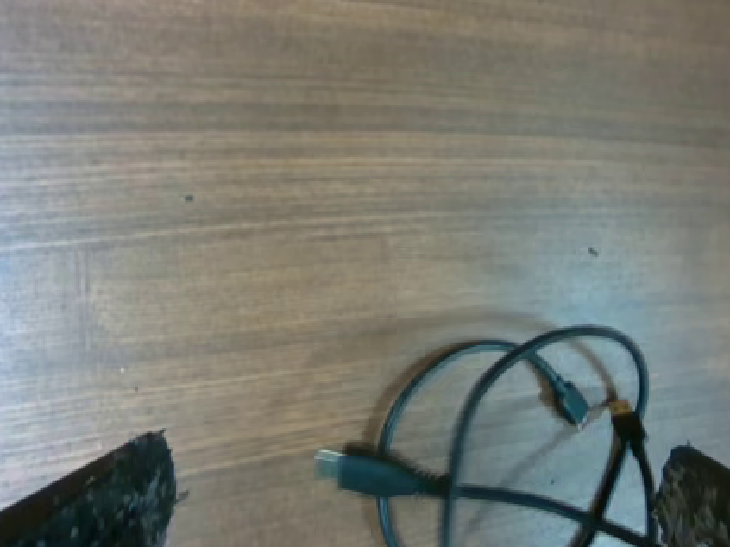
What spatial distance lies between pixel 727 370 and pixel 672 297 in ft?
0.221

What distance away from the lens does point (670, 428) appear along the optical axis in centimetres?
33.0

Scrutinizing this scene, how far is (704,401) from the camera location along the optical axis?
337mm

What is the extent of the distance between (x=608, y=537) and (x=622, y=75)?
10.92 inches

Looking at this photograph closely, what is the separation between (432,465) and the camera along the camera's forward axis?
0.289 m

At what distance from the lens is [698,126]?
33.7cm

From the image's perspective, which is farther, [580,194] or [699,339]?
[699,339]

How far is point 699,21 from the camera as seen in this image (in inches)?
13.32

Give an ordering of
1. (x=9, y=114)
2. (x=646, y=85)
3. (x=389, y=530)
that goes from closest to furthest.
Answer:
1. (x=9, y=114)
2. (x=389, y=530)
3. (x=646, y=85)

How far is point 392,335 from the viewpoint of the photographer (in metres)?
0.284

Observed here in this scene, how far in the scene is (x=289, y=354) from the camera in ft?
0.889

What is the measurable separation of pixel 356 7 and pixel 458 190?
4.13 inches

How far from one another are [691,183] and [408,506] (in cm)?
26.1

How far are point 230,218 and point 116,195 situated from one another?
4.7 centimetres

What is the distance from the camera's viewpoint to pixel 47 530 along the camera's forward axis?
0.069m

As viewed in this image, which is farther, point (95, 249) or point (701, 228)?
point (701, 228)

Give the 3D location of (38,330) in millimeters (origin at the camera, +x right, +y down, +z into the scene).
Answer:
(-134, 23, 245)

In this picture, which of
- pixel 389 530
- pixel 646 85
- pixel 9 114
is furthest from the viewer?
pixel 646 85

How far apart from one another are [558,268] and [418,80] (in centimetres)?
12.9

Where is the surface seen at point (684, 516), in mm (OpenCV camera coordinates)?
(51, 39, 84)

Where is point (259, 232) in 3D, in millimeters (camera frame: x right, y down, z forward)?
(-48, -19, 268)

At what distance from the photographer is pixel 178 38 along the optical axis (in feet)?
0.851

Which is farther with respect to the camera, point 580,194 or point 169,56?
point 580,194
